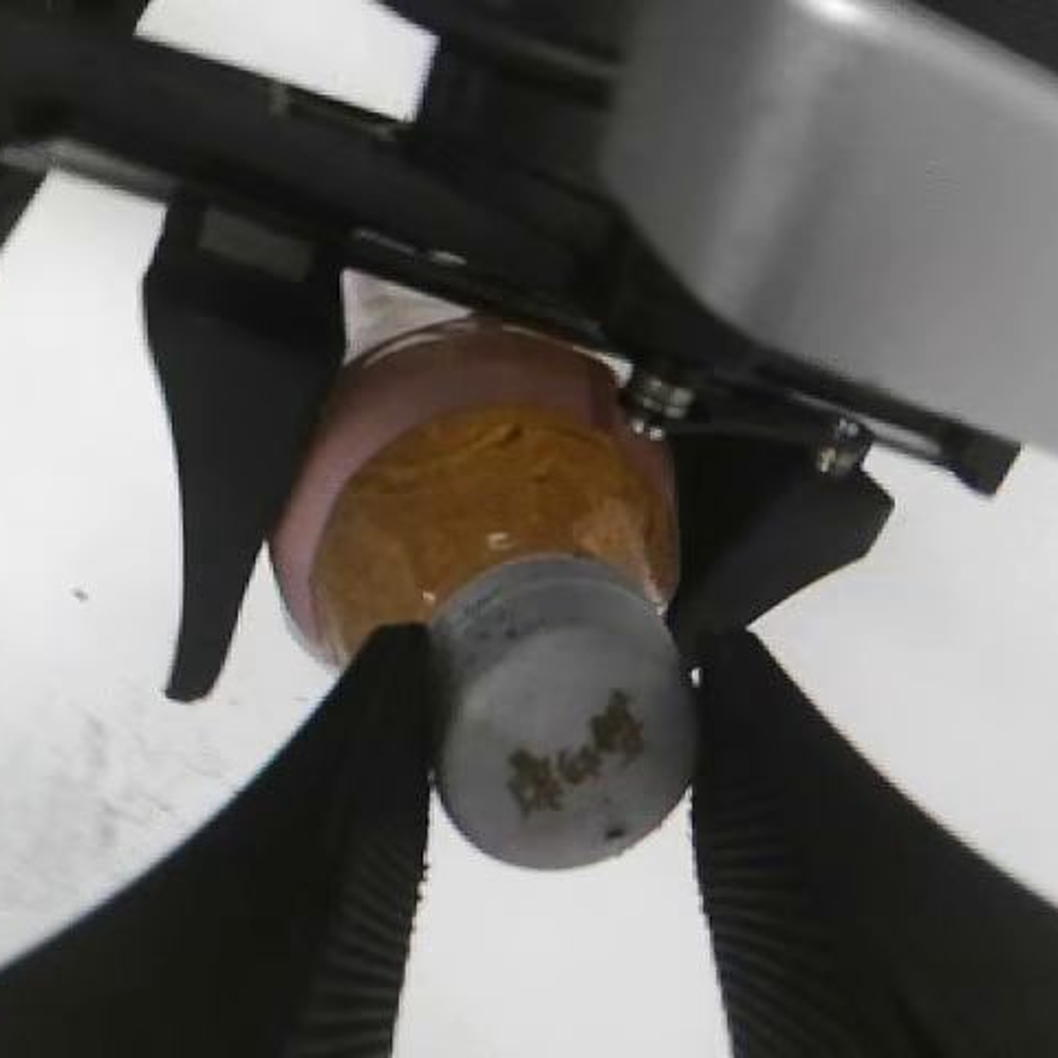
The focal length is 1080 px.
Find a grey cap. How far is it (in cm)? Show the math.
Pixel: (565, 759)
Opposite edges: (560, 557), (569, 864)
Span in the image = √((569 − 560)² + (864 − 557)²) = 307 px
Real span ≈ 3.2 cm
Distance from the camera = focal length × real span ÷ span in the image = 1080 × 3.2 ÷ 307 = 11.3 cm
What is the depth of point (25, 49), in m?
0.117
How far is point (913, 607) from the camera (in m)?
0.377
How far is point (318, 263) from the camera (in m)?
0.134
